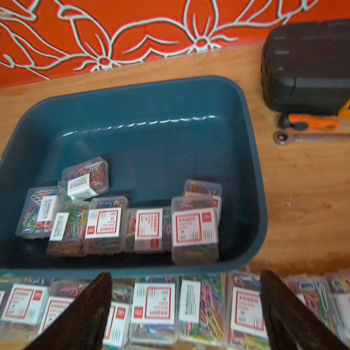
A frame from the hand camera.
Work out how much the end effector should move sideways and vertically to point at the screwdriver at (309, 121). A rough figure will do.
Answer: 18 centimetres right, 2 centimetres up
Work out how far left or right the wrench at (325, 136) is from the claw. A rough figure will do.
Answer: 21 centimetres right
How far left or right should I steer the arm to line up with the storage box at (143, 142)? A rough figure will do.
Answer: 8 centimetres left
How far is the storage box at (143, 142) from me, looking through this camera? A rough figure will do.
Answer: roughly 34 centimetres
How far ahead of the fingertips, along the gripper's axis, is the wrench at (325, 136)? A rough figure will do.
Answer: roughly 23 centimetres
